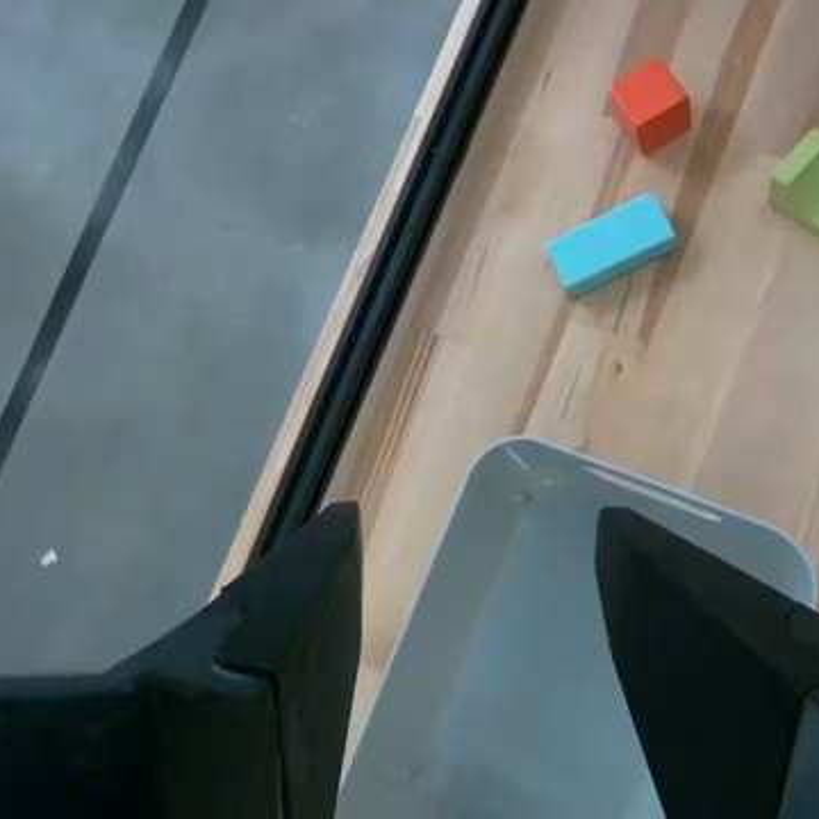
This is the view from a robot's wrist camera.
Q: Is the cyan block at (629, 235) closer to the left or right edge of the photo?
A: Right
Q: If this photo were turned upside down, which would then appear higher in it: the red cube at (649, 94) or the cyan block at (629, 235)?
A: The cyan block
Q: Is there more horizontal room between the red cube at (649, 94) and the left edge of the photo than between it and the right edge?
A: Yes
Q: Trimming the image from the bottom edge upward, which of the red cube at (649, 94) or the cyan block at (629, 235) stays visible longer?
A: The red cube
